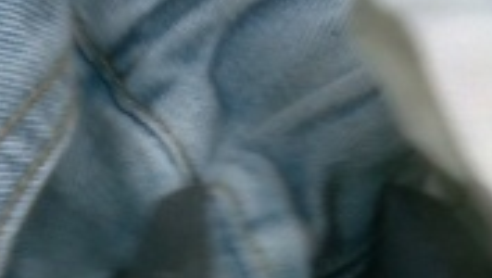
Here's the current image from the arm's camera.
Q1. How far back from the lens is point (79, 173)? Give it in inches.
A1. 4 inches

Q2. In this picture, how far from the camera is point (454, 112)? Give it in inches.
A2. 3 inches

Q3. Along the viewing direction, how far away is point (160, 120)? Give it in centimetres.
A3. 12 centimetres

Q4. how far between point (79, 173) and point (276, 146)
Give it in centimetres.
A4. 4 centimetres

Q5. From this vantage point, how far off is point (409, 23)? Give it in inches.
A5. 4 inches

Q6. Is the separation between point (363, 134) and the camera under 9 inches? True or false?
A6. True

